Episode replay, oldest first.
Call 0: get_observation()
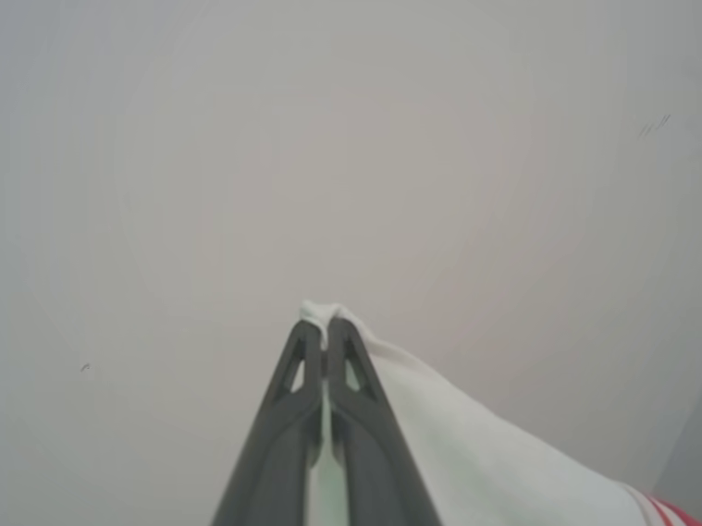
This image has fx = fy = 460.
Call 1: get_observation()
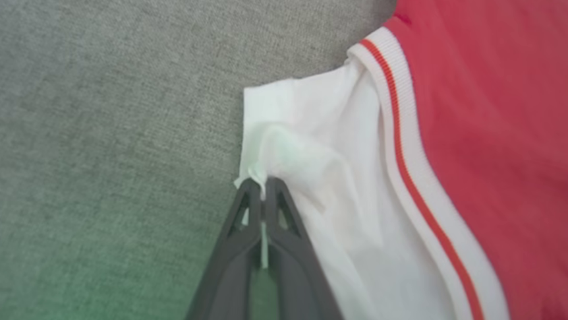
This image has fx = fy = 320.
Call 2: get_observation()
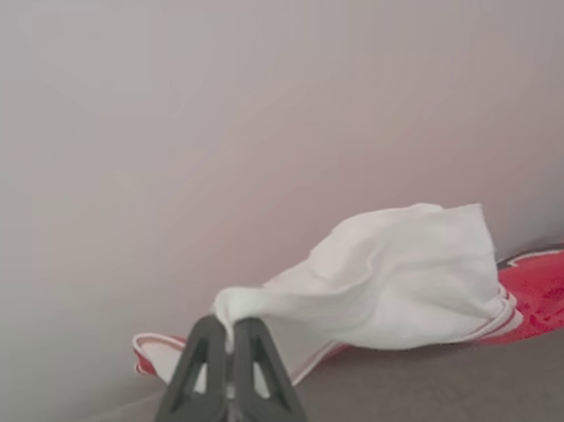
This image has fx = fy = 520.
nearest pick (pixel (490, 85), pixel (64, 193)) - Pixel (64, 193).
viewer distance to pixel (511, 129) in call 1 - 137 mm.
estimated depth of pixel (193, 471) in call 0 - 475 mm.
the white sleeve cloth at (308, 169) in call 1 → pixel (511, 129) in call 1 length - 96 mm.
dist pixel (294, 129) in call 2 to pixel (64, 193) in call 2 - 163 mm.
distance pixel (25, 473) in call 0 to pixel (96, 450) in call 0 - 79 mm.
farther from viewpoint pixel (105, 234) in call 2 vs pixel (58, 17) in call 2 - Pixel (105, 234) in call 2.
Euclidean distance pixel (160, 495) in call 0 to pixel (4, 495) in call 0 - 160 mm.
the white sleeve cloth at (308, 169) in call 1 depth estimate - 105 mm.
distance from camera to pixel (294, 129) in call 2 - 367 mm.
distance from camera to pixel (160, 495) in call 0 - 476 mm.
